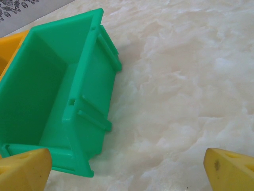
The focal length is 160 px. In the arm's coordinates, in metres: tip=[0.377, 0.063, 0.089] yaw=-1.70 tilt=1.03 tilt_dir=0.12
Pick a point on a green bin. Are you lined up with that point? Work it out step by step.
Green bin: pixel (91, 79)
Going straight down, the gripper lands at: (156, 169)
Gap right in the picture ≈ -0.047 m
Gap up in the picture ≈ 0.081 m
Picture right, in the arm's axes = (cos(yaw), sin(yaw)) = (cos(-1.70), sin(-1.70)) = (-0.129, -0.992)
Picture up, in the arm's axes = (-sin(yaw), cos(yaw)) = (0.992, -0.129)
Move = gap right * picture right + gap up * picture up = -0.047 * (-0.129, -0.992) + 0.081 * (0.992, -0.129) = (0.086, 0.036) m
New position = tip + move = (0.377, 0.063) + (0.086, 0.036) = (0.463, 0.099) m
Length of the move = sqrt(0.086^2 + 0.036^2) = 0.093 m
Lined up (within 0.02 m)? 0.093 >= 0.02, so no
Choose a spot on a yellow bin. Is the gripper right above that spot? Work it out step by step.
Yellow bin: pixel (6, 51)
Going straight down, the gripper lands at: (156, 169)
Gap right in the picture ≈ -0.229 m
Gap up in the picture ≈ 0.186 m
Picture right, in the arm's axes = (cos(yaw), sin(yaw)) = (cos(-1.70), sin(-1.70)) = (-0.129, -0.992)
Picture up, in the arm's axes = (-sin(yaw), cos(yaw)) = (0.992, -0.129)
Move = gap right * picture right + gap up * picture up = -0.229 * (-0.129, -0.992) + 0.186 * (0.992, -0.129) = (0.214, 0.203) m
New position = tip + move = (0.377, 0.063) + (0.214, 0.203) = (0.591, 0.266) m
Length of the move = sqrt(0.214^2 + 0.203^2) = 0.295 m
Lined up (within 0.02 m)? 0.295 >= 0.02, so no
